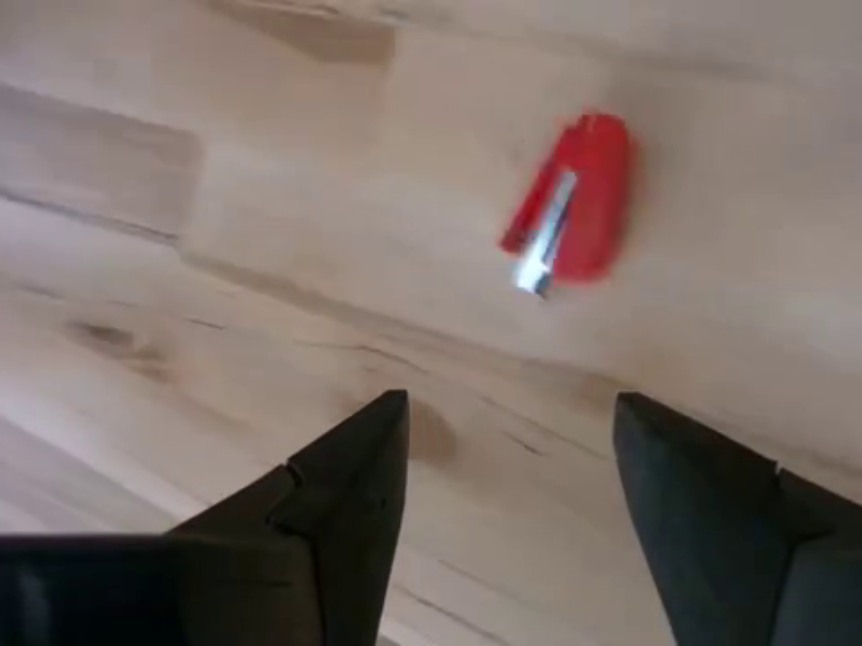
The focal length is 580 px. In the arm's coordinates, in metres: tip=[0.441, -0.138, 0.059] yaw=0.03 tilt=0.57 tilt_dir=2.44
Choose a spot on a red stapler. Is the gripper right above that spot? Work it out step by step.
Red stapler: pixel (573, 228)
Spot straight below the gripper: (587, 404)
Offset right in the image ~ 0.000 m
Offset up in the image ~ 0.044 m
Image right, in the arm's axes = (cos(yaw), sin(yaw)) = (cos(0.03), sin(0.03)) = (1.000, 0.030)
Image up, in the arm's axes = (-sin(yaw), cos(yaw)) = (-0.030, 1.000)
Move = offset right * image right + offset up * image up = 0.000 * (1.000, 0.030) + 0.044 * (-0.030, 1.000) = (-0.001, 0.044) m
New position = tip + move = (0.441, -0.138) + (-0.001, 0.044) = (0.440, -0.094) m
Length of the move = sqrt((-0.001)**2 + 0.044**2) = 0.044 m
Lined up (within 0.02 m)? 0.044 >= 0.02, so no
